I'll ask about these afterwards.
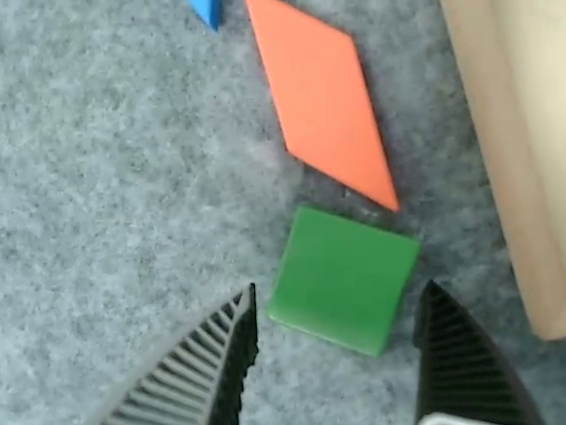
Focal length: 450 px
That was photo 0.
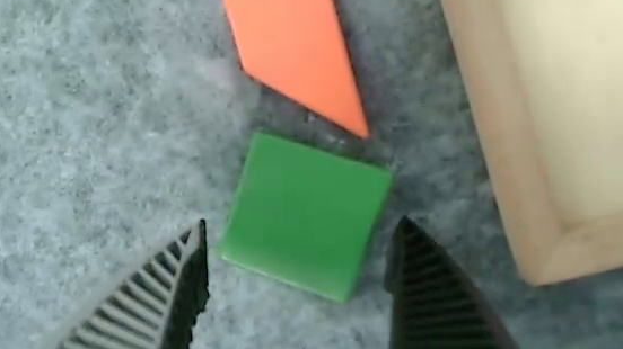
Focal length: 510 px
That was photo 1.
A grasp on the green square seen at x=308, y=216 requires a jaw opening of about 3.5 cm.
